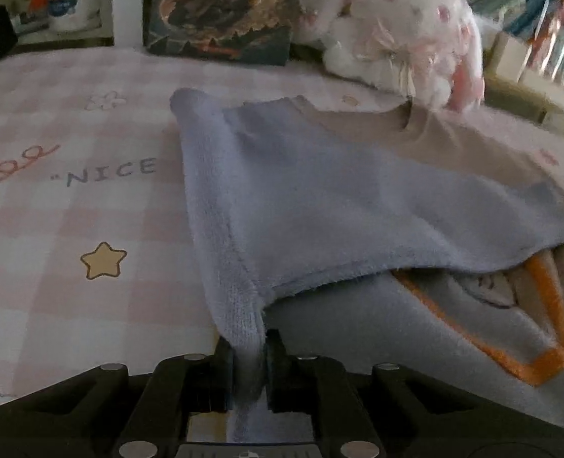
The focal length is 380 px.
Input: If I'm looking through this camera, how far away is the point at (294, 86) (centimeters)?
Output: 37.6 centimeters
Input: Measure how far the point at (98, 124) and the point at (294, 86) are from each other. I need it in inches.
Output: 7.9 inches
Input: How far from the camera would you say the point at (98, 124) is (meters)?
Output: 0.276 meters
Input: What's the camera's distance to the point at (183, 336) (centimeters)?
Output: 16.8 centimeters
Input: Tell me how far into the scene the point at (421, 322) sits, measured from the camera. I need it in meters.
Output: 0.165 meters
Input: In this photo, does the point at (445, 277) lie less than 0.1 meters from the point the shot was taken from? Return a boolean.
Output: false
